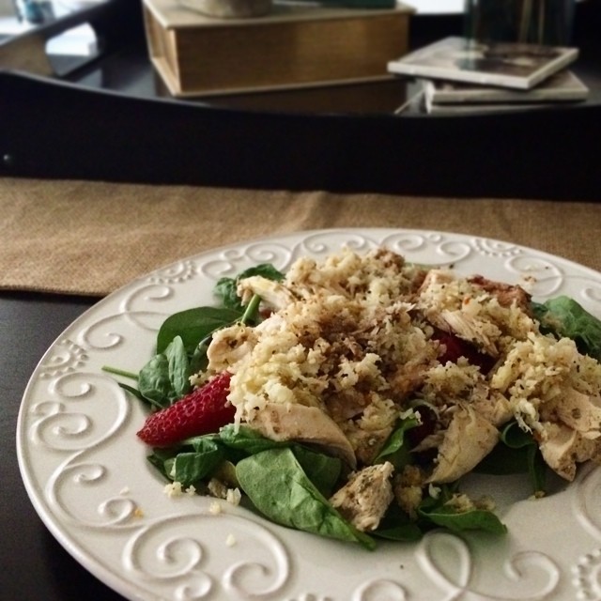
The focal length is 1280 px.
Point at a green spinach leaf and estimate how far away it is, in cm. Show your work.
Position in the image: (293, 497)
Endpoints: (241, 460), (372, 548)
Size in pixels = √((372 - 241)² + (548 - 460)²) = 158 px
Physical size ≈ 5.0 cm
Depth = focal length · physical size / size in pixels = 1280 · 5.0 / 158 = 40.5 cm
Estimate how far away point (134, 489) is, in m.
0.412
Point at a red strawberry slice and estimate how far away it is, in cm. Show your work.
Position in the image: (191, 415)
Endpoints: (142, 439), (228, 391)
Size in pixels = √((228 - 142)² + (439 - 391)²) = 98 px
Physical size ≈ 3.4 cm
Depth = focal length · physical size / size in pixels = 1280 · 3.4 / 98 = 44.4 cm
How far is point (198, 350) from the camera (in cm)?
48.6
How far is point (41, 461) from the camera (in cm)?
41.9
